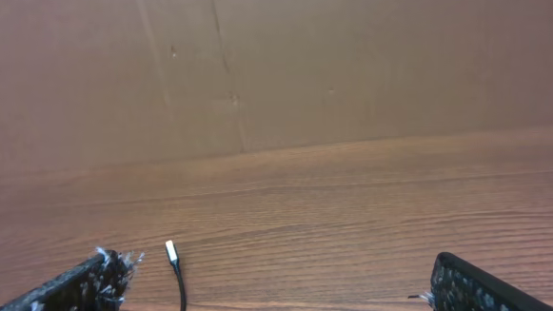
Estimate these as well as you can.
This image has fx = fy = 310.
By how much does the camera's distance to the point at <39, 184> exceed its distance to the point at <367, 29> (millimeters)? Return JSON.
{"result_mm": 170}
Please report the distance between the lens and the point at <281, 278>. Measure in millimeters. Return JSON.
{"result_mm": 333}
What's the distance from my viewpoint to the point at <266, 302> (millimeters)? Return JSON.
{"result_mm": 309}
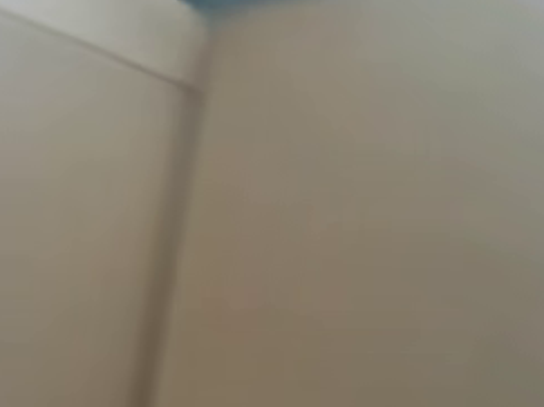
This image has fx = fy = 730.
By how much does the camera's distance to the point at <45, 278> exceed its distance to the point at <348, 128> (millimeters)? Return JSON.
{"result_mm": 140}
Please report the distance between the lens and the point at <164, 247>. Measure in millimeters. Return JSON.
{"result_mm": 1161}
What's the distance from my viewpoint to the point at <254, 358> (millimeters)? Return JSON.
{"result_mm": 966}
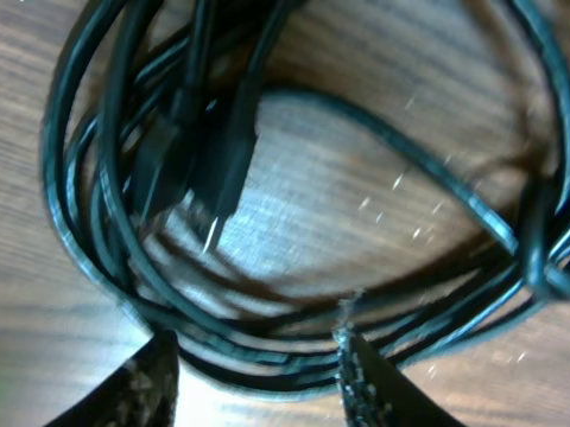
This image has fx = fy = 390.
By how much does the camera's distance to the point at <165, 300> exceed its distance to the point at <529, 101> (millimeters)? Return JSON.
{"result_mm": 31}
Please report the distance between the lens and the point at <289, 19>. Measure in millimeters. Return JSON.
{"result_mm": 87}
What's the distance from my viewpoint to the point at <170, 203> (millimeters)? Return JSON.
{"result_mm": 101}
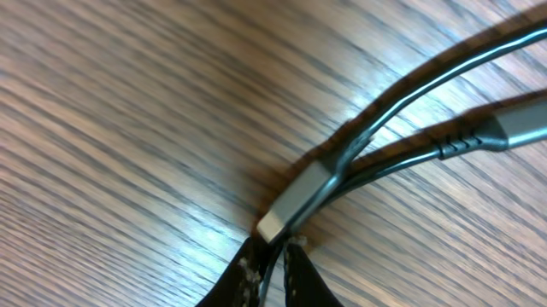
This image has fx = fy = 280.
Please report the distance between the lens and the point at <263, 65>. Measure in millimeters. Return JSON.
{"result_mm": 79}
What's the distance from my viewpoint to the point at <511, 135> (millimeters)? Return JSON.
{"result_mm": 77}
